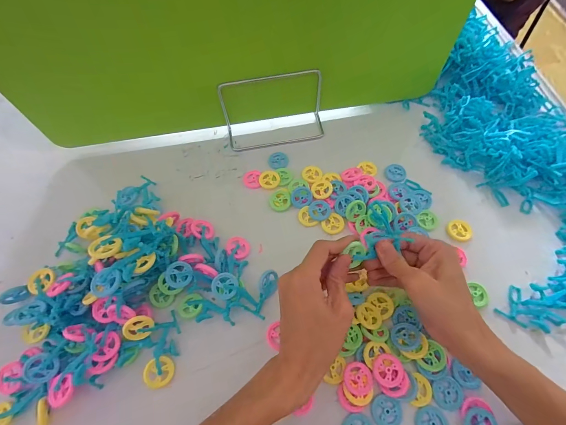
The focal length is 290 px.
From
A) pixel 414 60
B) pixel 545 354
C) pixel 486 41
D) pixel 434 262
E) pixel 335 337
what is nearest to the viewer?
pixel 335 337

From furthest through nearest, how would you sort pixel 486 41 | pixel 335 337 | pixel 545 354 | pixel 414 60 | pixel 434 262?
1. pixel 414 60
2. pixel 486 41
3. pixel 545 354
4. pixel 434 262
5. pixel 335 337

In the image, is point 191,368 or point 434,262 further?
point 191,368

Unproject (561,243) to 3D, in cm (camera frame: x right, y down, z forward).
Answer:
(34.7, 3.8, 36.4)

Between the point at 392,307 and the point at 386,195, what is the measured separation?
15.1 centimetres

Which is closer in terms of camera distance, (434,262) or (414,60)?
(434,262)

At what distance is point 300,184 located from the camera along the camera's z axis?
0.413 meters

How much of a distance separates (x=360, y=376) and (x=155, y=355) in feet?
0.715

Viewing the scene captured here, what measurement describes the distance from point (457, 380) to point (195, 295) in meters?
0.296

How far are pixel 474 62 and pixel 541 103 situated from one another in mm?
120

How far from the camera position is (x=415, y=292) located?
263 millimetres

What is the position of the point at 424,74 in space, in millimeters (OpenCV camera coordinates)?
(262, -256, 540)

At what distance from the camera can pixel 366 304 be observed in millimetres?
331

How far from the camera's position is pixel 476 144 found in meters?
0.410

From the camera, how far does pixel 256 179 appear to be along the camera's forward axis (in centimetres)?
42.4

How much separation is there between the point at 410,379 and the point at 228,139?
0.401 metres

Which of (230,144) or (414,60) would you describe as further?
(414,60)

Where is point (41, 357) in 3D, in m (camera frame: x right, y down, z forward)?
(-0.251, 0.150, 0.303)

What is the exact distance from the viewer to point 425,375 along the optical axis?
299 mm

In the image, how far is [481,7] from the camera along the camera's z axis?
608 mm

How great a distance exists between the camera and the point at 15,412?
11.87 inches

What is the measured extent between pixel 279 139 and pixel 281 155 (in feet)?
0.150

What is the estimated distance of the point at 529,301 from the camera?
1.085 feet
